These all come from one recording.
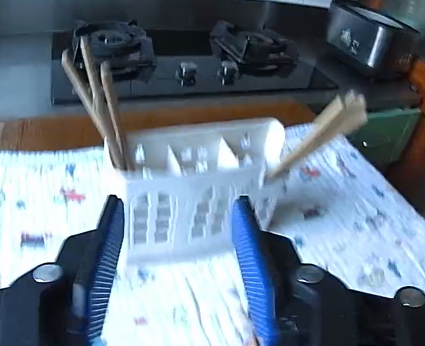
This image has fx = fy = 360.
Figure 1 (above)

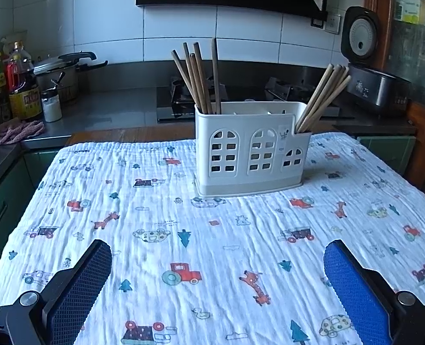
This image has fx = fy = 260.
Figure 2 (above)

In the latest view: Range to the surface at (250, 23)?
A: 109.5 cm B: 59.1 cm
A
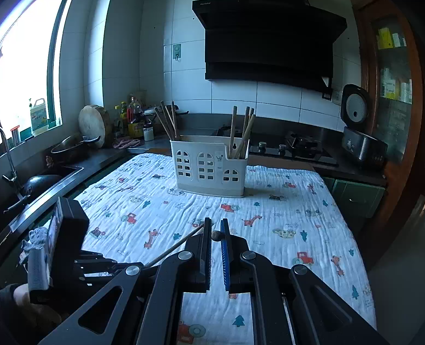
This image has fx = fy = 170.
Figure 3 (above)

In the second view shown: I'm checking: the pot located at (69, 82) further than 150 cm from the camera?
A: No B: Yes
A
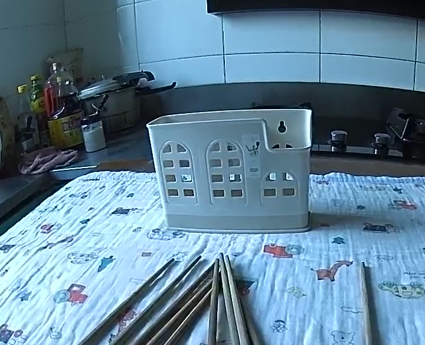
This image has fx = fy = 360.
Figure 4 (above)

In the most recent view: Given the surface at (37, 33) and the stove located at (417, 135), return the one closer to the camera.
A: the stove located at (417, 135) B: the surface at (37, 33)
A
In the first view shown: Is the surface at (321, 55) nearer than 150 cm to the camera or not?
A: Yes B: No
A
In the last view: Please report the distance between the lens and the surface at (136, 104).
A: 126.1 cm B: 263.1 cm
A
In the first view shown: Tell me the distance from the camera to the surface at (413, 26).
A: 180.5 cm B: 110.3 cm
B
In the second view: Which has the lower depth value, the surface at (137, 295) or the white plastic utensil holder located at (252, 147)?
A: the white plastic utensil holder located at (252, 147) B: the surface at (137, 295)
B
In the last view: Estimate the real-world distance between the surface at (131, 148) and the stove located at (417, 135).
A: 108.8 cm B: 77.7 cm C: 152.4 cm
B
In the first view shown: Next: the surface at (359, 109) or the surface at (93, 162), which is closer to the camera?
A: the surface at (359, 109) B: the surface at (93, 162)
A
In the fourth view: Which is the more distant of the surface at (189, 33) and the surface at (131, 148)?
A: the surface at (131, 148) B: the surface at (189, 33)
B
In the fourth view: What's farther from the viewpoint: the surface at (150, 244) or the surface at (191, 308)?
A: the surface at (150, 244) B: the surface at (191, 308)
A
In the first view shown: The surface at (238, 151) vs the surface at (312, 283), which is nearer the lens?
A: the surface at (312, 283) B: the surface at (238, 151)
A
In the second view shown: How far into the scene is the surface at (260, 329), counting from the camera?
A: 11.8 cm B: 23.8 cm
B
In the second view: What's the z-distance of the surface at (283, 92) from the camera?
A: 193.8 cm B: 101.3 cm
B
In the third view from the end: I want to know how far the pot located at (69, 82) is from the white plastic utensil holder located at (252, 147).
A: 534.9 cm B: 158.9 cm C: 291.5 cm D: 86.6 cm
D
